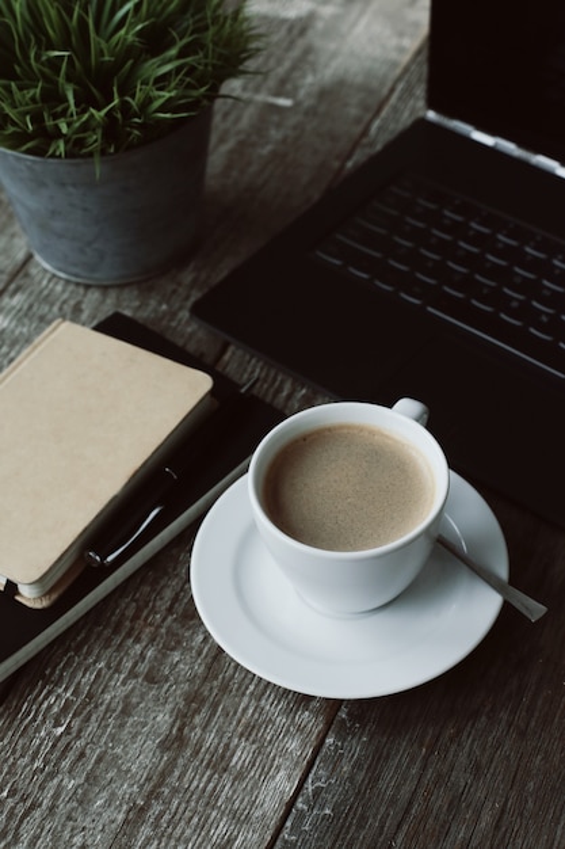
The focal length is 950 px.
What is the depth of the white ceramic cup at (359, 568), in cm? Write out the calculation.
Opposite edges: (348, 402), (348, 615)
Physical size across the view ≈ 11.7 cm
Size in pixels = 615 − 402 = 213 px
Depth = focal length × physical size / size in pixels = 950 × 11.7 / 213 = 52.2 cm
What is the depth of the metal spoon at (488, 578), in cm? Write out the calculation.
Opposite edges: (436, 541), (544, 615)
Physical size across the view ≈ 7.5 cm
Size in pixels = √((544 − 436)² + (615 − 541)²) = 131 px
Depth = focal length × physical size / size in pixels = 950 × 7.5 / 131 = 54.4 cm
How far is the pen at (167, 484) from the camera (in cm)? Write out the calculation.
Opposite edges: (255, 381), (88, 562)
Physical size across the view ≈ 15.8 cm
Size in pixels = √((255 − 88)² + (562 − 381)²) = 246 px
Depth = focal length × physical size / size in pixels = 950 × 15.8 / 246 = 61.0 cm
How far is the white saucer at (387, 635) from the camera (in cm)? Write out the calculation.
Opposite edges: (190, 577), (507, 577)
Physical size across the view ≈ 18.2 cm
Size in pixels = 507 − 190 = 317 px
Depth = focal length × physical size / size in pixels = 950 × 18.2 / 317 = 54.5 cm
